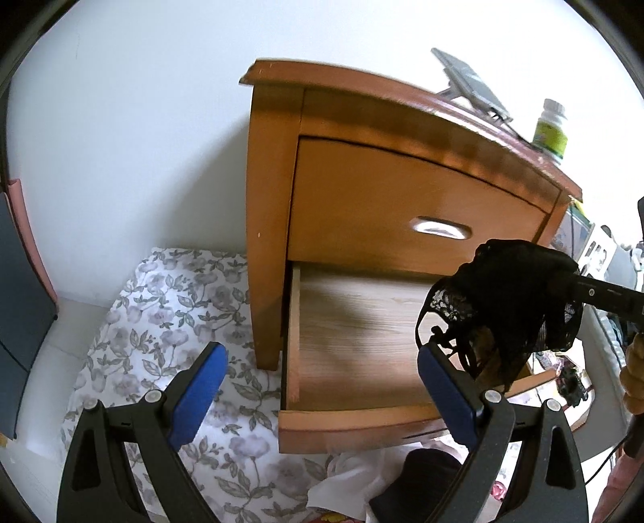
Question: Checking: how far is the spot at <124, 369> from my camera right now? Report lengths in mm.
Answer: 371

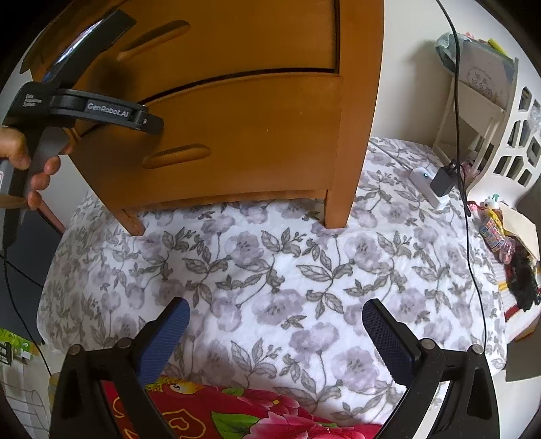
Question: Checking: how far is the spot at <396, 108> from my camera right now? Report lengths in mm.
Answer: 455

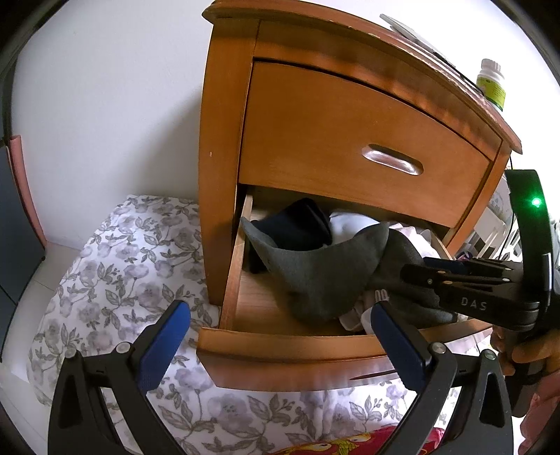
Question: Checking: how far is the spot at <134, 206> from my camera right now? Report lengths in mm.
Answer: 591

